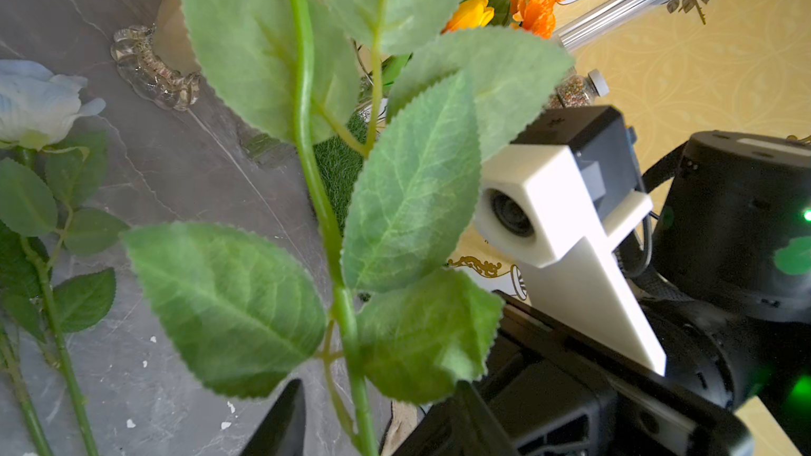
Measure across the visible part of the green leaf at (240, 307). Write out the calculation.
Real size ~ 4.3 cm
Edges: (188, 223), (283, 377)
Size in the image = sqrt((283 - 188)**2 + (377 - 223)**2) = 181 px
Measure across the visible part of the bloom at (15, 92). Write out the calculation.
Real size ~ 5.1 cm
Edges: (10, 145), (19, 60)
Size in the image = sqrt((19 - 10)**2 + (145 - 60)**2) = 85 px
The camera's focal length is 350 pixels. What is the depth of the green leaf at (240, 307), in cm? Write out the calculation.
Distance from the camera = focal length * real size / size in the image = 350 * 4.3 / 181 = 8.3 cm
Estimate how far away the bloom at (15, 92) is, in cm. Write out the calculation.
Distance from the camera = focal length * real size / size in the image = 350 * 5.1 / 85 = 21.0 cm
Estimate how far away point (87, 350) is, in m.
0.250
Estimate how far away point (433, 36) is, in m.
0.088
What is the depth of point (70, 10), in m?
0.332
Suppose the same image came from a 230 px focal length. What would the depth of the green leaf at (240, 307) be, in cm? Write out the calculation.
Distance from the camera = focal length * real size / size in the image = 230 * 4.3 / 181 = 5.5 cm
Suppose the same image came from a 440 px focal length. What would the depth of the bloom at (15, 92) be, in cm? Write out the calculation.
Distance from the camera = focal length * real size / size in the image = 440 * 5.1 / 85 = 26.4 cm
